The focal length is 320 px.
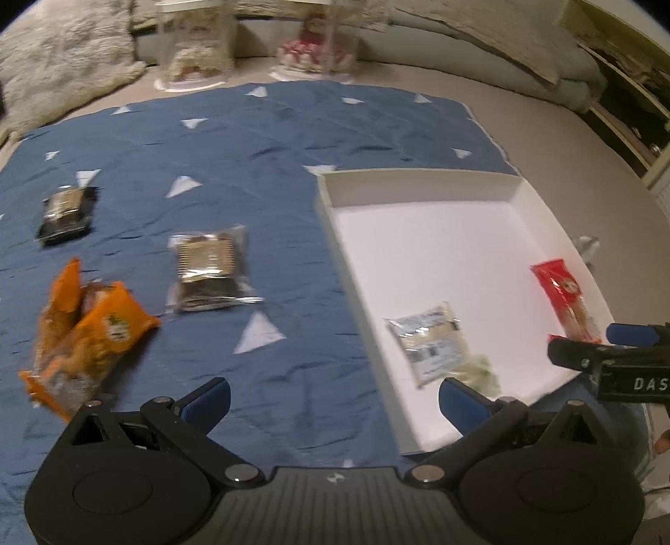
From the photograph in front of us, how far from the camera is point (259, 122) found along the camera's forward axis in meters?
0.442

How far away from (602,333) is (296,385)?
1.254 ft

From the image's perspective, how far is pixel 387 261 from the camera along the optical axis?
0.326 meters

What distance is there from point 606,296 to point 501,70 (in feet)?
2.870

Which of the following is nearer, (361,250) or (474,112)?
(361,250)

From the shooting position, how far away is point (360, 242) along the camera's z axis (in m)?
0.336

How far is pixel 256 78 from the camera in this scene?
60.3 cm

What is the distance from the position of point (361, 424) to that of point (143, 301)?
0.744 ft

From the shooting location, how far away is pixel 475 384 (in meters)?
0.243

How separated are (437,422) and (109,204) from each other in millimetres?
438

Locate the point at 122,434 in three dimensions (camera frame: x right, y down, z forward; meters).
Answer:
(-0.058, 0.042, 0.063)

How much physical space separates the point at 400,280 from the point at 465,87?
81.6cm

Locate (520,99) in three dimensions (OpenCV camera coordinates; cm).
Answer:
(65.0, -63.9, 86.4)

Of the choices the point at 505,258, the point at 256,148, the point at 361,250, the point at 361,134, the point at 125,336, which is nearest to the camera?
the point at 125,336

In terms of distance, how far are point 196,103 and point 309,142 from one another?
0.244 metres

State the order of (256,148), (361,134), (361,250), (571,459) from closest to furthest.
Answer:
(571,459) → (361,250) → (256,148) → (361,134)

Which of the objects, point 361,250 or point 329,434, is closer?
point 329,434

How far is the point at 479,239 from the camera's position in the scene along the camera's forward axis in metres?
0.374

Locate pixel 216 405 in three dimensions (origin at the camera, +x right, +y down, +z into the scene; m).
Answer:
(-0.048, 0.053, 0.113)

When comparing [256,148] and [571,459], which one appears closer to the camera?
[571,459]

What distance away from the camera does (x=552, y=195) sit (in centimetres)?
51.4

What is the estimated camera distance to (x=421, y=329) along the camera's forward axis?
275 millimetres

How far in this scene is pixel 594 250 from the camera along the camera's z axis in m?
0.379
